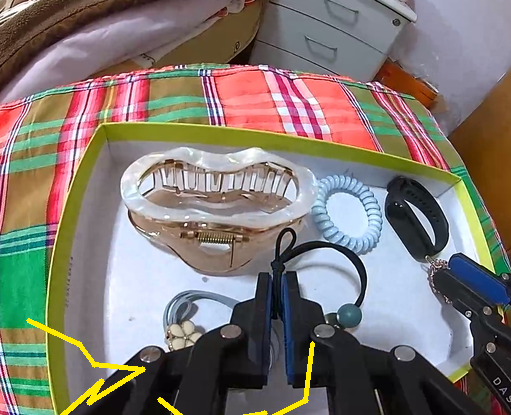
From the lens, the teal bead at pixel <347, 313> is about 118 millimetres away.
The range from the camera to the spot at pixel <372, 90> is 260 millimetres.
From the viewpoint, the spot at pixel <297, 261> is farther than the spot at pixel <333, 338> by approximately 68 millimetres.
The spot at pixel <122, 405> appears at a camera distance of 50 millimetres.
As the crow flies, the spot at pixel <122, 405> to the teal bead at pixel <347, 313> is 108 millimetres.
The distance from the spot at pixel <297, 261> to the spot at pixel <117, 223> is 101 millimetres.
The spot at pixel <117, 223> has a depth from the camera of 126 millimetres.
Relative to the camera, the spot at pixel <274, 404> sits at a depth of 100 millimetres.
